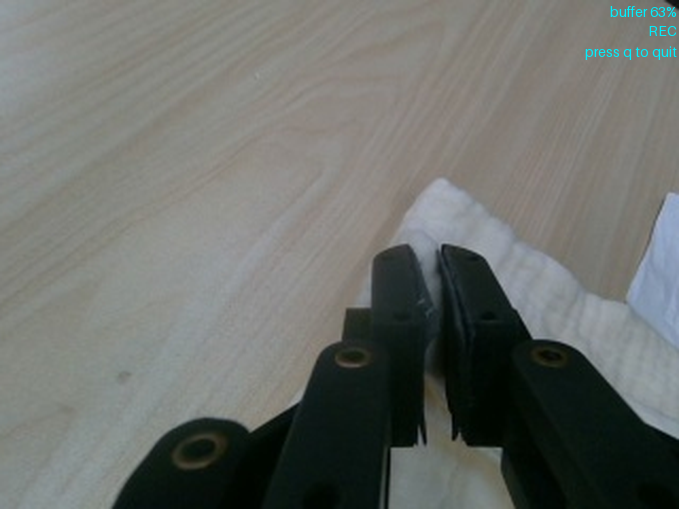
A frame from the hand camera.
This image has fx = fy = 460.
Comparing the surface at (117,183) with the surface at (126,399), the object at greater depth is the surface at (117,183).
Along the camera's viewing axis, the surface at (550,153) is 22.2 centimeters out.
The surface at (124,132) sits 17.3 centimeters from the camera.
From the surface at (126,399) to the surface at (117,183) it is 7.3 centimeters.
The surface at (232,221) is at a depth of 16.7 centimeters.
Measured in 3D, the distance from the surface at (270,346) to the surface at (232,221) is 4.7 centimeters.
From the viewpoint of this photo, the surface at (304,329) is 15.6 centimeters away.
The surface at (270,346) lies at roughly 15.1 centimeters from the camera.
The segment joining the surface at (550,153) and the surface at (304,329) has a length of 15.4 centimeters.
